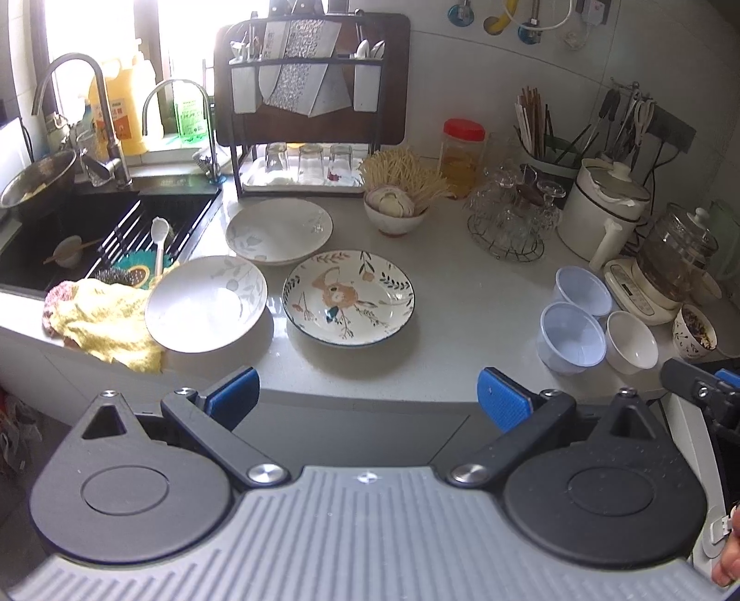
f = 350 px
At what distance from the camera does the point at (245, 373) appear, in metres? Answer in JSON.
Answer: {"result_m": 0.123}
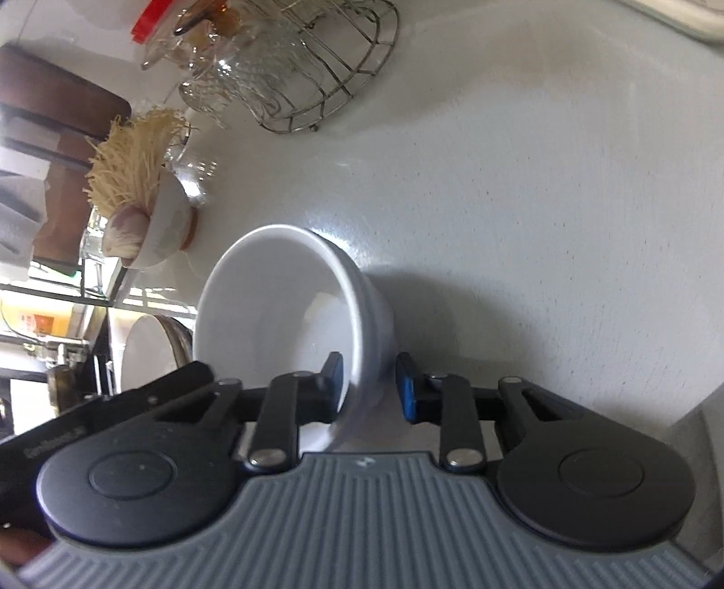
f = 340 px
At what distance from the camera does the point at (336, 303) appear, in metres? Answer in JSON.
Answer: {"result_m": 0.173}
